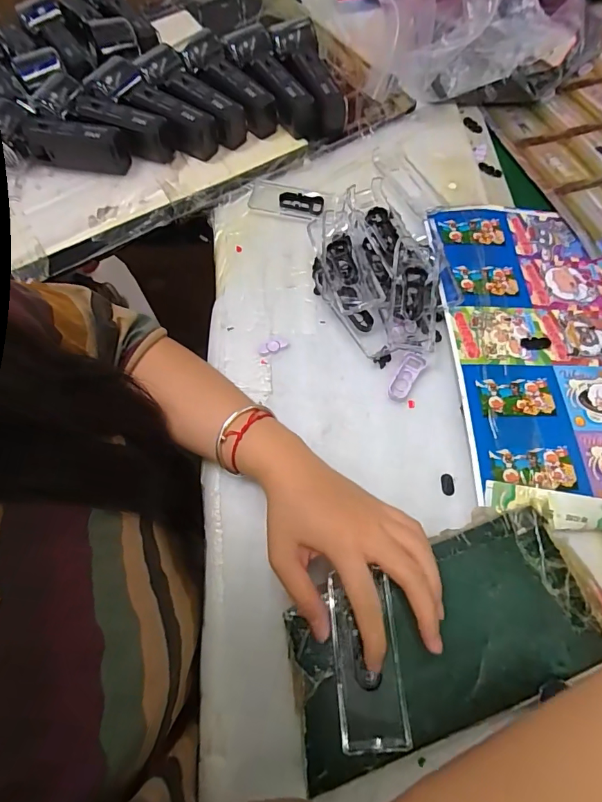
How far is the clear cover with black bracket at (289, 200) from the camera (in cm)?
48.0
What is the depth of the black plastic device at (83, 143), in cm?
48.3
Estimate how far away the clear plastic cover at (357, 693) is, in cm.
29.2
